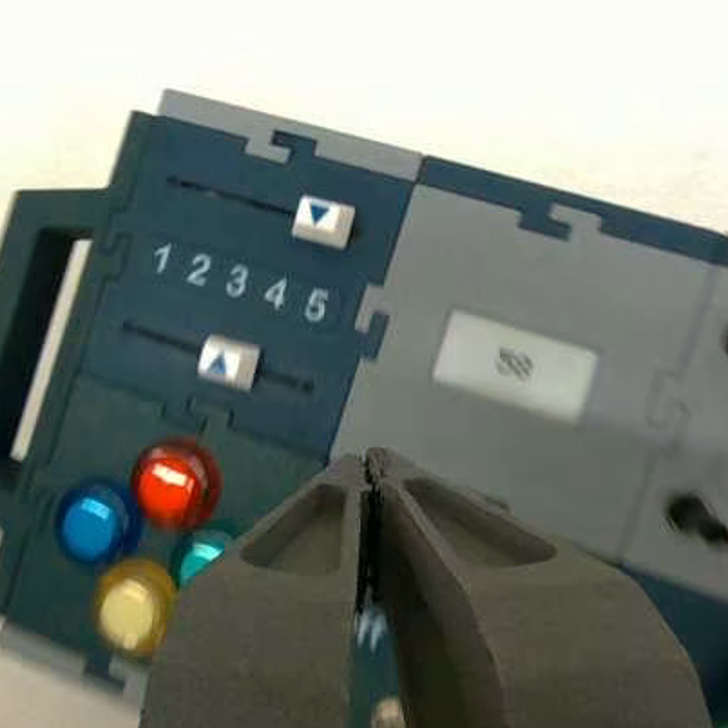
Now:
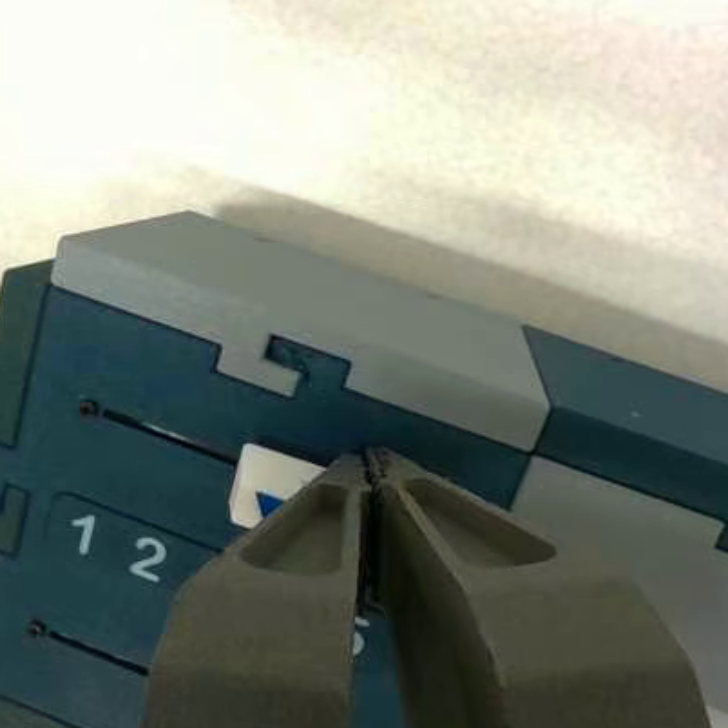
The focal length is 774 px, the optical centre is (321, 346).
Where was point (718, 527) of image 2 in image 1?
[517, 215]
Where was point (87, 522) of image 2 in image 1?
[166, 249]
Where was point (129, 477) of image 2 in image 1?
[191, 219]
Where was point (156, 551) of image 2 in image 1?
[204, 263]
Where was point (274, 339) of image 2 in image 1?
[277, 133]
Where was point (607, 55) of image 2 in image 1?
[480, 49]
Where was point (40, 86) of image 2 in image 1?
[140, 86]
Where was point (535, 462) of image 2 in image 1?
[417, 187]
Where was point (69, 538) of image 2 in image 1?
[153, 262]
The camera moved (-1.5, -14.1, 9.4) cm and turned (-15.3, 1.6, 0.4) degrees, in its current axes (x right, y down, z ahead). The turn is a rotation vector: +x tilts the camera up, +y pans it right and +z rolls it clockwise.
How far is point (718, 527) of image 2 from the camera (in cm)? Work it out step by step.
Match in image 1: (517, 215)
Lens distortion: small
Corrected for the turn = (517, 215) rotated by (15.3, -1.6, -0.4) degrees = (508, -13)
Disparity in y = -13 - 527 = -540 px
Pixels from centre = -13 - 346 = -359 px
Depth = (focal length * move down - pixels from centre * move ahead) / disparity = (774 * (-14.1) - (-359) * 9.4) / (-540) = (-10913.4 - (-3374.6)) / (-540) = -7538.8 / (-540) = 14.0 cm
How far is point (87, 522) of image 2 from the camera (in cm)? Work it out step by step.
Match in image 1: (166, 249)
Lens distortion: small
Corrected for the turn = (166, 249) rotated by (15.3, -1.6, -0.4) degrees = (129, 26)
Disparity in y = 26 - 522 = -496 px
Pixels from centre = 26 - 346 = -320 px
Depth = (focal length * move down - pixels from centre * move ahead) / disparity = (774 * (-14.1) - (-320) * 9.4) / (-496) = (-10913.4 - (-3008)) / (-496) = -7905.4 / (-496) = 15.9 cm
